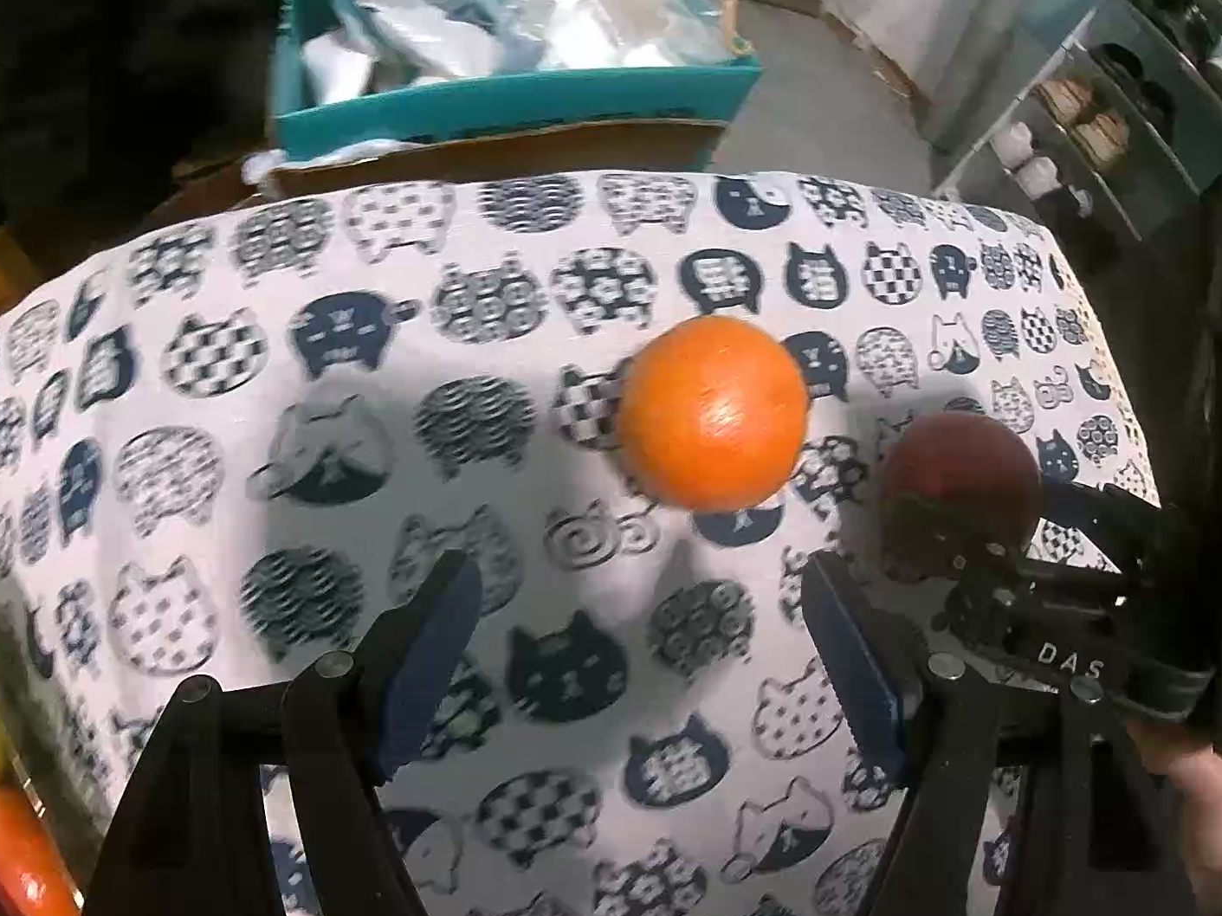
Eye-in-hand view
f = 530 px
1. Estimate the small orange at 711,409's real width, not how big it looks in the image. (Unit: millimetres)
58 millimetres
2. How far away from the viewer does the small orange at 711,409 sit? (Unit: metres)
0.148 metres
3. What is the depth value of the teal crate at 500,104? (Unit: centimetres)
28.0 centimetres
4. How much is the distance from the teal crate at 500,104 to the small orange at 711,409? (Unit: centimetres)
25.5 centimetres
